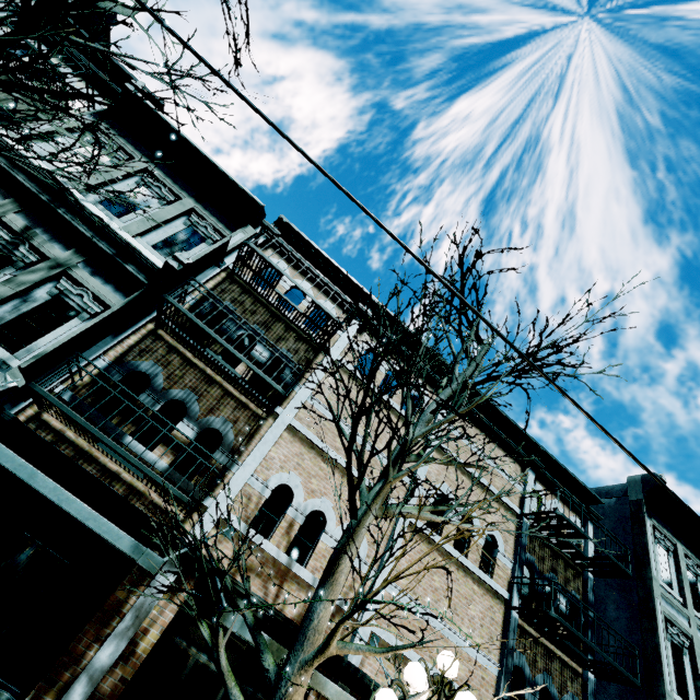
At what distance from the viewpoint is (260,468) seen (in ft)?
25.9

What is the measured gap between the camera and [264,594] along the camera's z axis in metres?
6.86

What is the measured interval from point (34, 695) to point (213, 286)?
802 centimetres

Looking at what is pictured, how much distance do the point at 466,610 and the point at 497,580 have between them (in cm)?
144

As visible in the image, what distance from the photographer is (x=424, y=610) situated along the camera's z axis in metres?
8.27

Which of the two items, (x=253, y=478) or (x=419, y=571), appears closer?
(x=419, y=571)

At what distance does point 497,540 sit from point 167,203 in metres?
13.5

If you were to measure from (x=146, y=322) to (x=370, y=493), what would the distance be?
6.42 m

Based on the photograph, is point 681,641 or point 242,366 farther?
point 681,641

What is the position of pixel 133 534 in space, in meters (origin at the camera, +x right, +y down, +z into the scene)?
(-3.91, 3.33, 6.33)

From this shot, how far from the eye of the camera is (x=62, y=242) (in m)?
7.76

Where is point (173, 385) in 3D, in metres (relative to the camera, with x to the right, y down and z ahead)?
(-3.92, 0.79, 7.77)

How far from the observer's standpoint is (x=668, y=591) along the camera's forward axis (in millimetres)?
11609

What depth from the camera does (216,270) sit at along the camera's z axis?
9477 mm

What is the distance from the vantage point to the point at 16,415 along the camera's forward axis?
6.24 m

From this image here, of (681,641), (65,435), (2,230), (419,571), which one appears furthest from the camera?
(681,641)

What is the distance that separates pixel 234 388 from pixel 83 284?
12.7 ft

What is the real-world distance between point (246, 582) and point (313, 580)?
387cm

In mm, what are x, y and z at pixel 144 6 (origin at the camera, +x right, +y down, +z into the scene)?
(-1305, -2188, 2227)

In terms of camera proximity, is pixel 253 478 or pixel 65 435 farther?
pixel 253 478

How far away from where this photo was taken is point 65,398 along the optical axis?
662 cm

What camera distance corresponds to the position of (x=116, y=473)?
6.57 m

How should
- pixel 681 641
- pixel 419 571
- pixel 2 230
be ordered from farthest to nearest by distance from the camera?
pixel 681 641, pixel 2 230, pixel 419 571
